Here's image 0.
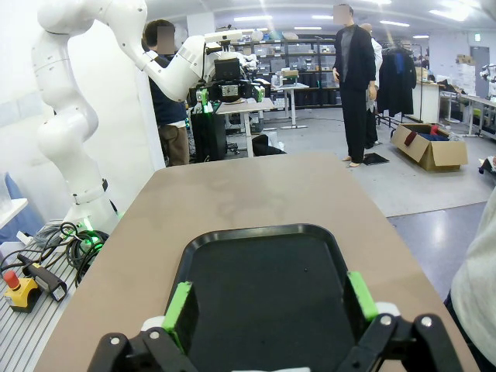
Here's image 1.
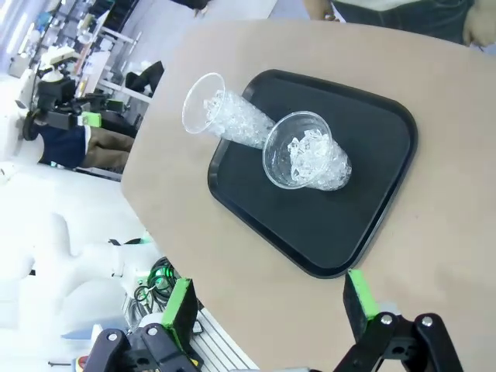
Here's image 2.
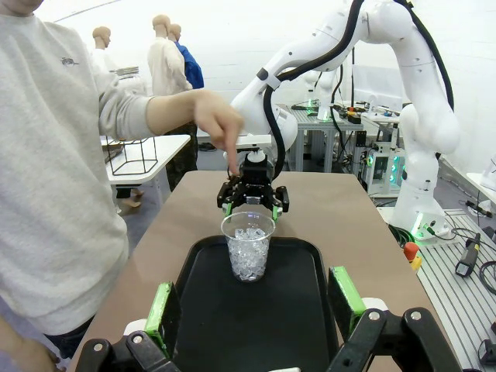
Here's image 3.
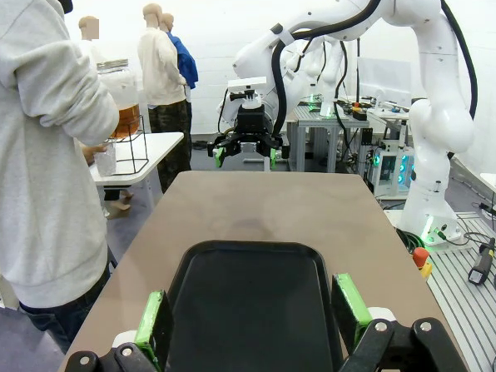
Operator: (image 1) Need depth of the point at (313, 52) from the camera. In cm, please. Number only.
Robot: 45
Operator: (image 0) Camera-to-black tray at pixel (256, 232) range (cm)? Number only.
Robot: 50
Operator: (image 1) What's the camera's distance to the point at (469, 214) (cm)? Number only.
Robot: 24
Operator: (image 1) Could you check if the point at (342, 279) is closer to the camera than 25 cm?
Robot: No.
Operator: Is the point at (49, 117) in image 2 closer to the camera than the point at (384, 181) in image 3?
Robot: Yes.
